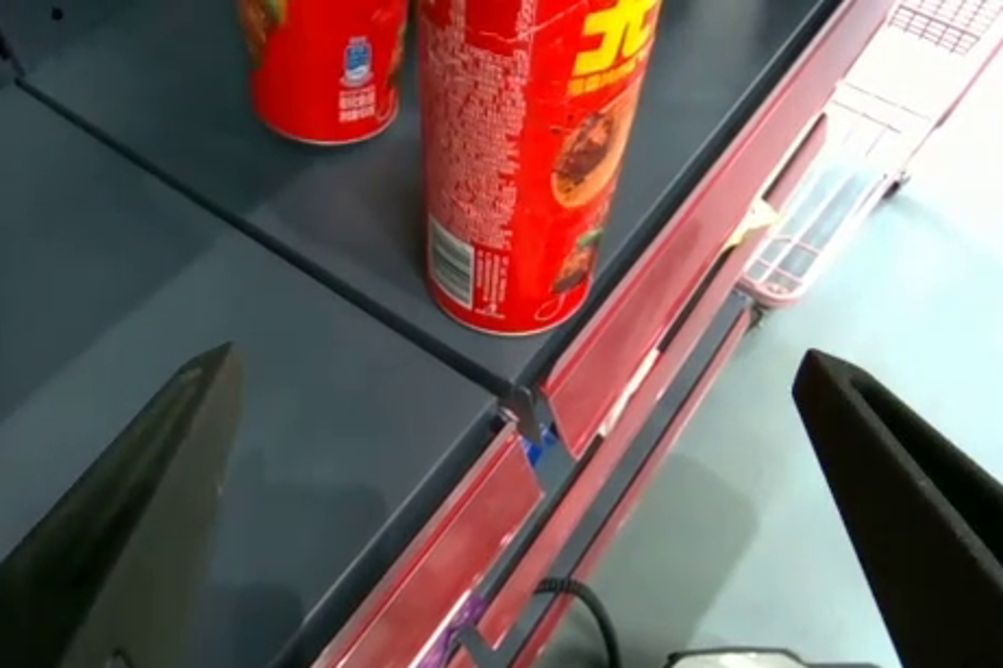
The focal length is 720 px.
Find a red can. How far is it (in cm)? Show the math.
Location: (325, 44)
Edge pixels: (253, 72), (397, 72)
Size in pixels = 397 − 253 = 144 px
Real size ≈ 5.9 cm
Distance = focal length × real size / size in pixels = 720 × 5.9 / 144 = 29.5 cm
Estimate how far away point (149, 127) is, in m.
0.326
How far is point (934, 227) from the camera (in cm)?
161.2
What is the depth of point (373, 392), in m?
0.262
